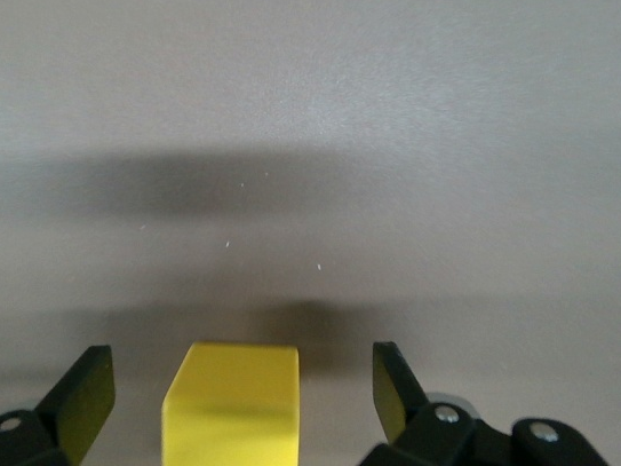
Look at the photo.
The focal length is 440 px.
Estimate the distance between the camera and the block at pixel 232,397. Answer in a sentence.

The camera is 6in from the block at pixel 232,397.

